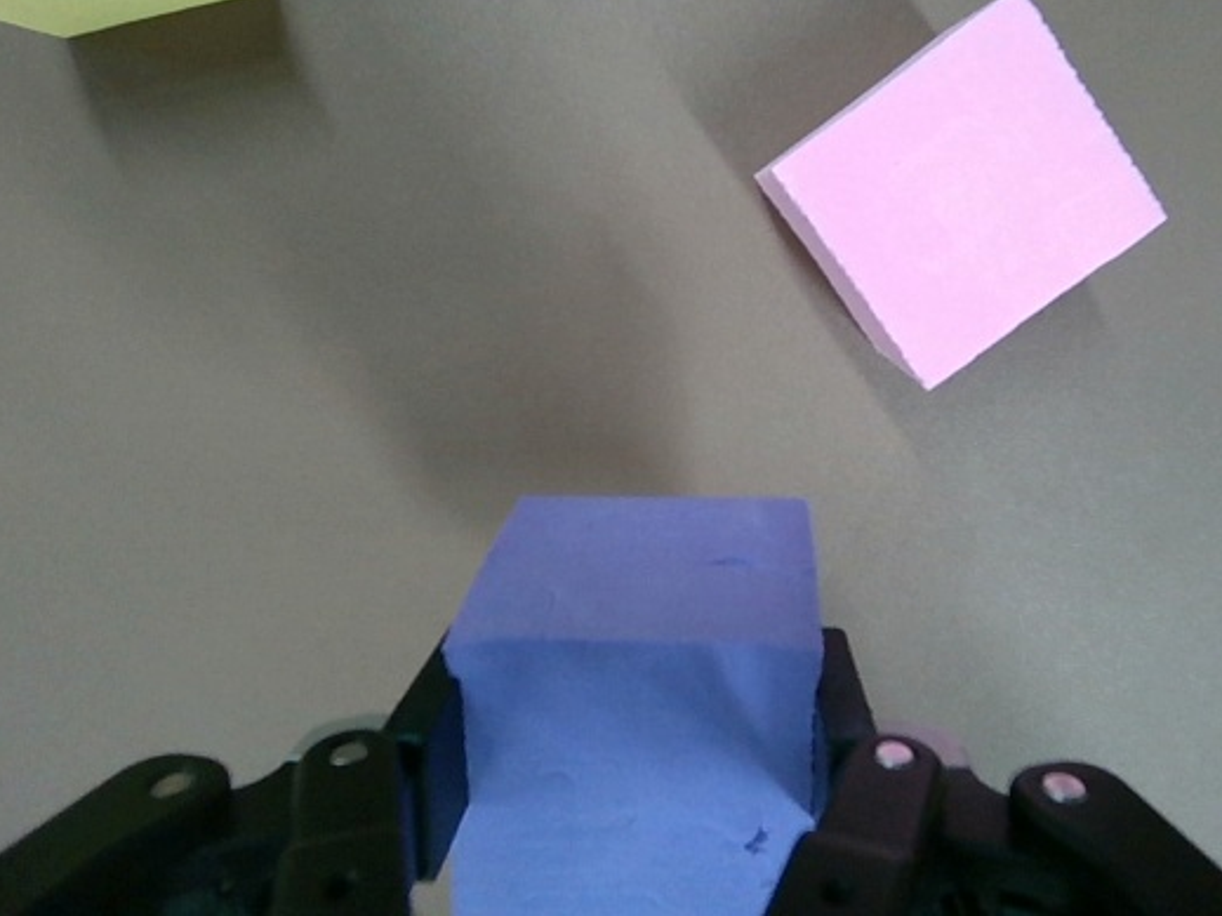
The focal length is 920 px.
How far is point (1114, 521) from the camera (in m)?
0.266
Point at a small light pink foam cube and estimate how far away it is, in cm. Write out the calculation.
Location: (968, 191)
Opposite edges: (885, 79), (1047, 304)
Span in pixels = √((1047 − 885)² + (304 − 79)²) = 277 px
Physical span ≈ 5.9 cm
Distance = focal length × physical span ÷ span in pixels = 920 × 5.9 ÷ 277 = 19.6 cm
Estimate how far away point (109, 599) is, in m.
0.271
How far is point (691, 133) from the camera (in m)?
0.248
